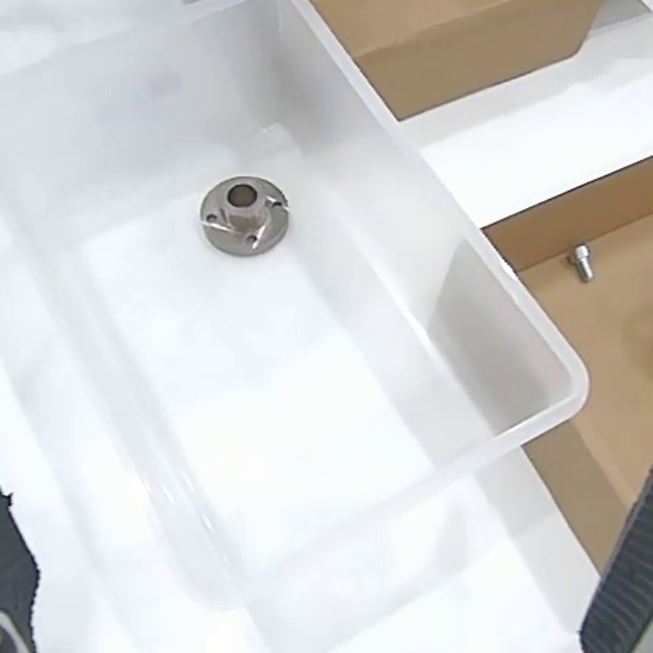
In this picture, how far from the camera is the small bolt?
around 420 mm

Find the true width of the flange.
around 54 mm

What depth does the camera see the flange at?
around 404 mm

